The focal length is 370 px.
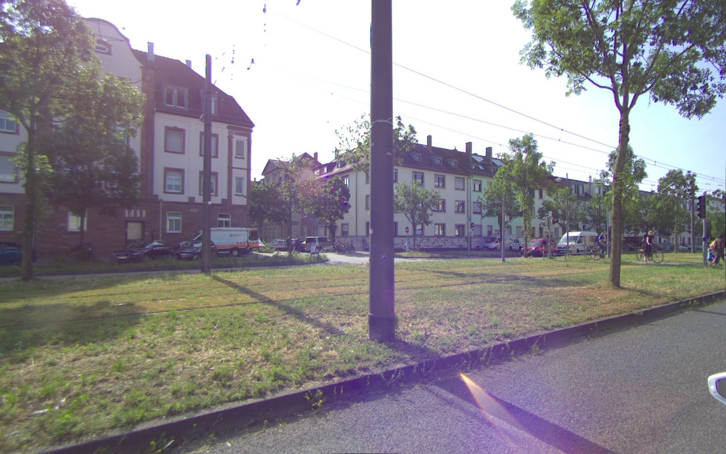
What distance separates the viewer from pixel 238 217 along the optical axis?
35298 millimetres

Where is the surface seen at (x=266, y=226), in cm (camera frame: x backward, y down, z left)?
(-7753, -77, 2076)

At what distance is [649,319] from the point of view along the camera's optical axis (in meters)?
6.65

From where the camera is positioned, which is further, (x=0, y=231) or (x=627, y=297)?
(x=0, y=231)

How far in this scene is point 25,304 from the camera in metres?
7.20

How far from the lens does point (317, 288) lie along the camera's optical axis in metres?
9.42

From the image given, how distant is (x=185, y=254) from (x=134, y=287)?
14558mm

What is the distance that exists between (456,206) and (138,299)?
47.5 meters

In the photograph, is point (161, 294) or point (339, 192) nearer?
point (161, 294)

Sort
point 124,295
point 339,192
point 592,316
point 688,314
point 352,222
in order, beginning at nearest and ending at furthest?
point 592,316
point 688,314
point 124,295
point 339,192
point 352,222

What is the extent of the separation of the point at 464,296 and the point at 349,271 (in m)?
7.20

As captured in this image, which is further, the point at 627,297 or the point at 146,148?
the point at 146,148

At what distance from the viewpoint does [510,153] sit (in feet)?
87.2

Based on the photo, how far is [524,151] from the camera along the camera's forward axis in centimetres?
2631

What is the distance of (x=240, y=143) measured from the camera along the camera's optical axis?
35539 mm

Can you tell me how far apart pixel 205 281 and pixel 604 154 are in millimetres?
35362

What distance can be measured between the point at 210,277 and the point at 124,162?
14.3m

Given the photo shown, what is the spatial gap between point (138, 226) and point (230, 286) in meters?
28.2

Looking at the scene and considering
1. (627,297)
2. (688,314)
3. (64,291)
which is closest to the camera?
(688,314)

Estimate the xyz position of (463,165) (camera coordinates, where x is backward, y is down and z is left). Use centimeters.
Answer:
(-5375, -885, -1404)

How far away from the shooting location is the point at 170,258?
21390 mm

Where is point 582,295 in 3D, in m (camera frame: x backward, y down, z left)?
(-7.78, 1.32, -4.53)

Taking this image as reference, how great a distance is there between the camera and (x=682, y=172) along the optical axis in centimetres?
4030
